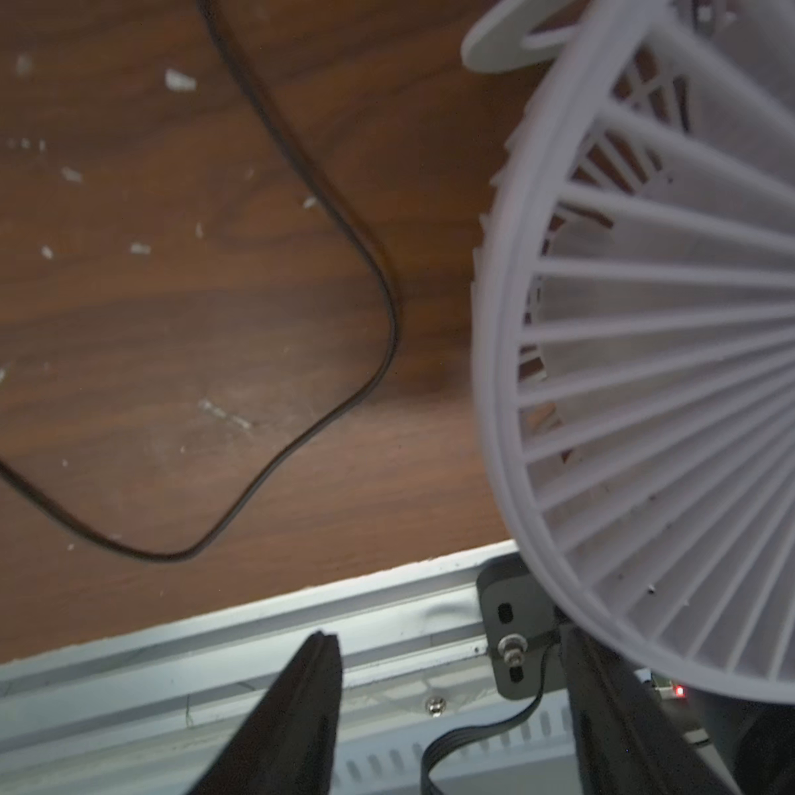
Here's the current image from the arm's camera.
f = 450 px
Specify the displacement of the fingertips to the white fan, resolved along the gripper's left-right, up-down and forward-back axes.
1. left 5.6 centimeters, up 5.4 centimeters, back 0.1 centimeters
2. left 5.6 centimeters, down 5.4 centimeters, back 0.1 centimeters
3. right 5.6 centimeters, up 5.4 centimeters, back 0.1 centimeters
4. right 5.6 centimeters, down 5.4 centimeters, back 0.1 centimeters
3
